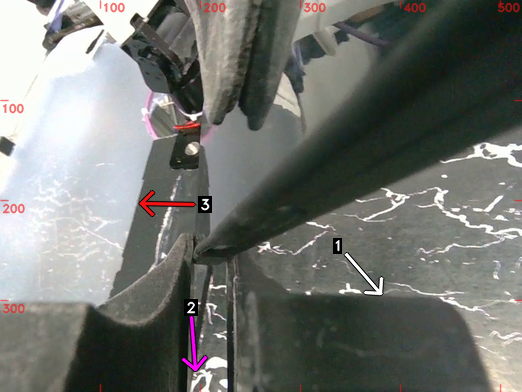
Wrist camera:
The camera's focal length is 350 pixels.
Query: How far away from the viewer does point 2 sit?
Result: Looks like 0.305 m.
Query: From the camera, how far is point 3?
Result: Roughly 0.431 m from the viewpoint.
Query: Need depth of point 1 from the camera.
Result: Approximately 0.281 m.
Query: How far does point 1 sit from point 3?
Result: 0.292 m or so.
